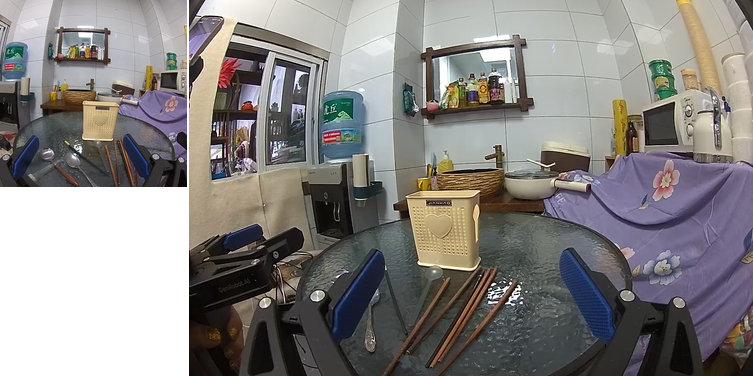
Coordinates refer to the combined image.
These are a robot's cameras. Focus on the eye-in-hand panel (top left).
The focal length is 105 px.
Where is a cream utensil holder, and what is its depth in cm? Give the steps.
Position in the image: (99, 121)
Endpoints: (83, 120), (115, 122)
Size in pixels = √((115 - 83)² + (122 - 120)²) = 32 px
Actual size ≈ 13.0 cm
Distance from the camera = focal length · actual size / size in pixels = 105 · 13.0 / 32 = 42.7 cm
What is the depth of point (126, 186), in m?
0.184
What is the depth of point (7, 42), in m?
0.864
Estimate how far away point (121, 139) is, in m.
0.415
